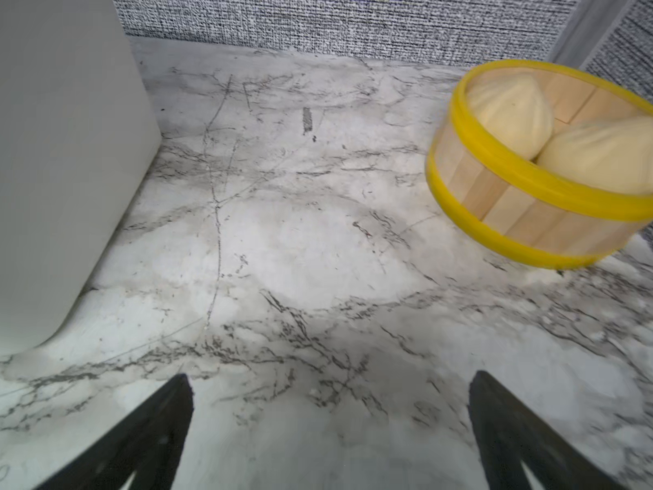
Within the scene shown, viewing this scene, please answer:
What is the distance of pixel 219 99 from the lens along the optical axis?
0.295 meters

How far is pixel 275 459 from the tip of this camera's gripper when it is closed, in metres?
0.069

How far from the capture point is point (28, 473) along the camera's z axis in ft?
0.424

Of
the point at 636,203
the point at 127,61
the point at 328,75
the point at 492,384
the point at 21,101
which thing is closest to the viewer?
the point at 492,384

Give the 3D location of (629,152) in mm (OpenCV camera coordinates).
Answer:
(188, -53, 168)

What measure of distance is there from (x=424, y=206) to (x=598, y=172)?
0.108 metres

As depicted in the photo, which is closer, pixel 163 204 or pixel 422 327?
pixel 422 327

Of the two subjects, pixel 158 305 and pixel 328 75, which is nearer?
pixel 158 305

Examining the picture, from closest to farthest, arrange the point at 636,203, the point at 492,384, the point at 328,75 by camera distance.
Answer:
1. the point at 492,384
2. the point at 636,203
3. the point at 328,75

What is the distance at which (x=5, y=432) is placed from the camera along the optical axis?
137mm

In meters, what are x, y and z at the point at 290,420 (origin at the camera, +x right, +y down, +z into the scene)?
(-0.019, 0.085, 0.146)

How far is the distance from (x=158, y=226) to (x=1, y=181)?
0.088m

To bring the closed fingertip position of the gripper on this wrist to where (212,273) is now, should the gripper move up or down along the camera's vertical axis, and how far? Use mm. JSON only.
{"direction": "up", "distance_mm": 29}

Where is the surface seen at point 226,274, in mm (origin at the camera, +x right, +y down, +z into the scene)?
(-68, 18, 187)

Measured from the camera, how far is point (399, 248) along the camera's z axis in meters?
0.206

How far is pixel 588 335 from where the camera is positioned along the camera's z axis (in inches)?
6.99

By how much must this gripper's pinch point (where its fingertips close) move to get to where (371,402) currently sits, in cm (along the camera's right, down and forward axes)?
(2.6, 3.3, 5.6)

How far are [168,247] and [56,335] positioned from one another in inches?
2.94

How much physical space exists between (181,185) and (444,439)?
24.3 cm

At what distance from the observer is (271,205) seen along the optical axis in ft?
0.726

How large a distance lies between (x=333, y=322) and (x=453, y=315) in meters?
0.079

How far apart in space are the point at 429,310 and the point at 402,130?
18.4 cm

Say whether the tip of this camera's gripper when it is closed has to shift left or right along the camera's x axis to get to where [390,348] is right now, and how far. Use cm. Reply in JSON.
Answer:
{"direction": "right", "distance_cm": 4.0}

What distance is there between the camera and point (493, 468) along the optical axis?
8.5 centimetres

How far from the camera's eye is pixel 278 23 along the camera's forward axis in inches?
15.06

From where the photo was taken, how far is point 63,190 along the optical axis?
0.150 m

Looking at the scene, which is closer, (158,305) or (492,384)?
(492,384)
